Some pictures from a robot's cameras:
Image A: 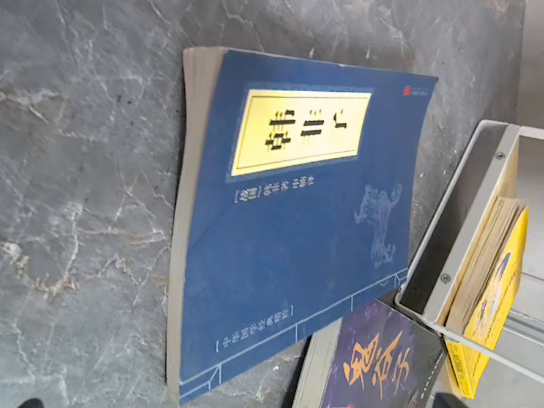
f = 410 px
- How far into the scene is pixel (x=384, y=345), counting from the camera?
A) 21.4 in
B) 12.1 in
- B
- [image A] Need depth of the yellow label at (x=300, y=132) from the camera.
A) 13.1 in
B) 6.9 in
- B
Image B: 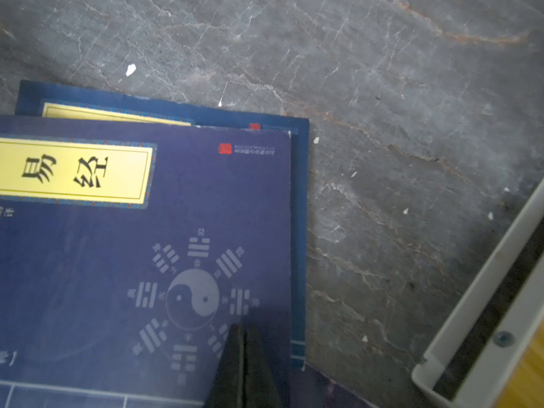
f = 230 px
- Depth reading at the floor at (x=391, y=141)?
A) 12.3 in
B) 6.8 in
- B
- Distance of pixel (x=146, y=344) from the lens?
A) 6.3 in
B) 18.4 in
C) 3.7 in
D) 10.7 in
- C
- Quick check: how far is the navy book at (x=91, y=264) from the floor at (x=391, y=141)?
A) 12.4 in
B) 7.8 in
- B
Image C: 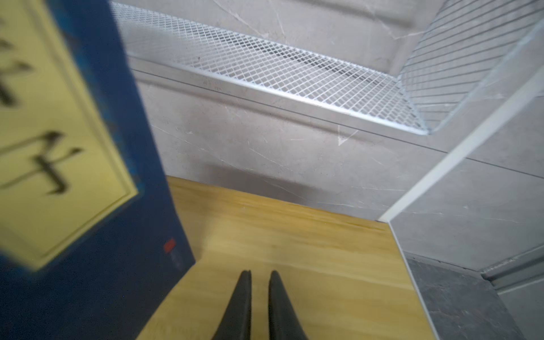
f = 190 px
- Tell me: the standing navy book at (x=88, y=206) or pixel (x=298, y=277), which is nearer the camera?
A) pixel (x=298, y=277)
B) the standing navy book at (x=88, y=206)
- B
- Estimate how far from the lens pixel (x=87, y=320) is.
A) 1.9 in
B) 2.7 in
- B
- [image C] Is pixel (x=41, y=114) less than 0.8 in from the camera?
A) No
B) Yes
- A
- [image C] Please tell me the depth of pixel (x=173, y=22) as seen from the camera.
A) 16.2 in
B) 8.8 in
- B
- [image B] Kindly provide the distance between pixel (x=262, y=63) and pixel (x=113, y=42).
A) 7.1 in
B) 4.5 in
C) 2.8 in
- B
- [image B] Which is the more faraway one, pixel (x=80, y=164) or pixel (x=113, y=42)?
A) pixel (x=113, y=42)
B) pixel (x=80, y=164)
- A
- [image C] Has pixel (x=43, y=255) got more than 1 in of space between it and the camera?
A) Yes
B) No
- A
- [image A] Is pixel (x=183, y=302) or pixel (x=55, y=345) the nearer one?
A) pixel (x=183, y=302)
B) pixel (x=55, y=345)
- B
